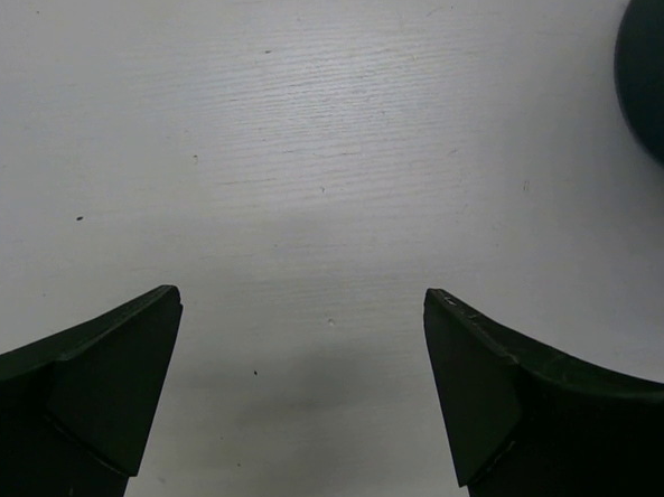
deeper of the spot at (x=654, y=85) and the spot at (x=124, y=476) - The spot at (x=654, y=85)
the spot at (x=514, y=318) z-depth - 27 centimetres
the spot at (x=533, y=394) z distance from camera - 8 centimetres
